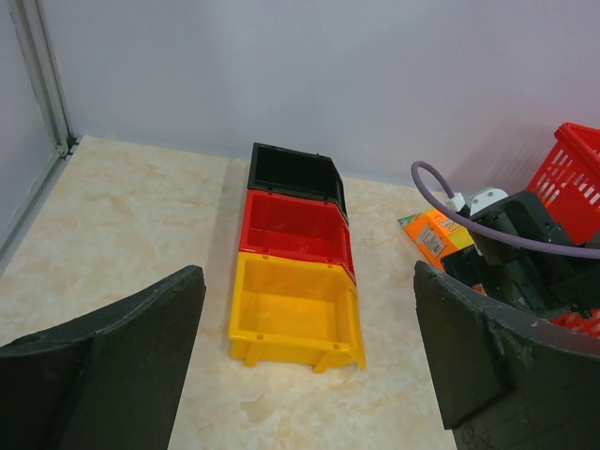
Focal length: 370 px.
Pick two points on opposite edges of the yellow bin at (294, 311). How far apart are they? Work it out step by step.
Physical span: about 12.7 cm
Edge pixels: (295, 362), (304, 261)
Span in pixels = sqrt((304 - 295)^2 + (362 - 261)^2) = 101 px
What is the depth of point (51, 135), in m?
0.632
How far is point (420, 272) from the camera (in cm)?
13.8
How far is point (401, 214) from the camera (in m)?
0.732
